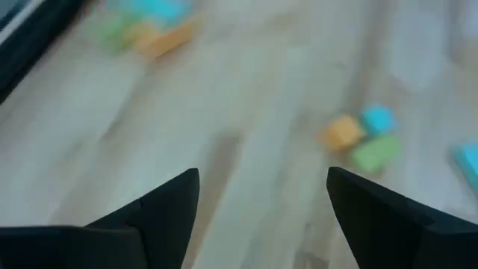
Where's the cyan block at [379, 122] relative to the claw, left or right?

That's right.

Still short of the cyan block at [379, 122] after the jaws advance 230 millimeters straight ahead? Yes or no?

No.

